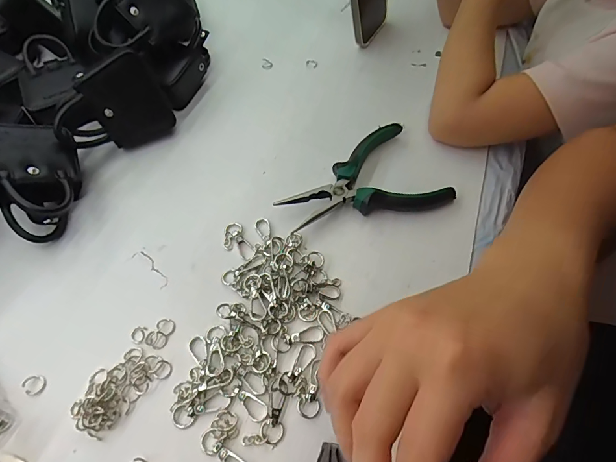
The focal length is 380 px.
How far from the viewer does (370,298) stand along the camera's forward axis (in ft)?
1.011

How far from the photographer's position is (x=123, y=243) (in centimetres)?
32.6

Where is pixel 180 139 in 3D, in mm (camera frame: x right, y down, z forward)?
(-132, -95, 396)

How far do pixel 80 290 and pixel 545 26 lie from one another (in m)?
0.535

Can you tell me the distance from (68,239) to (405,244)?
28.8 centimetres

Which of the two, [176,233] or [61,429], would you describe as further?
[176,233]

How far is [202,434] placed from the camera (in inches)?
9.98

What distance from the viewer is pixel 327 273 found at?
31.7 cm

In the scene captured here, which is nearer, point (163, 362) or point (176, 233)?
point (163, 362)

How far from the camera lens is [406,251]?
32.6 cm

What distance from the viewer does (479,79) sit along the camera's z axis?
13.85 inches

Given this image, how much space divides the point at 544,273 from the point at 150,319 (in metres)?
0.264

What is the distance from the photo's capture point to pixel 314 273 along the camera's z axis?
12.37 inches

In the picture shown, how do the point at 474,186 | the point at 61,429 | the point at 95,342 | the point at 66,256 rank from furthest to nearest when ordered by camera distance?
the point at 474,186
the point at 66,256
the point at 95,342
the point at 61,429

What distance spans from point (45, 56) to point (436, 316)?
524 mm

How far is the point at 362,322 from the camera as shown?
7.91 inches

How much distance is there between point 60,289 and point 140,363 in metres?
0.097

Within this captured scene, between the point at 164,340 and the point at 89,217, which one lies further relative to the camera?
the point at 89,217

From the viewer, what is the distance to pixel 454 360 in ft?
0.466

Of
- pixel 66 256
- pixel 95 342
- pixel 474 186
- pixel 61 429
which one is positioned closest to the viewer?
pixel 61 429

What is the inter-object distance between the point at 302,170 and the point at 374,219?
0.084 meters

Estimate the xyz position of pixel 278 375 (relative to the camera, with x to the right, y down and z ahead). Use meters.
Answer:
(-0.021, 0.102, 0.270)

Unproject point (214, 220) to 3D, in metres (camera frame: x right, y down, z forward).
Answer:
(-0.084, -0.010, 0.343)
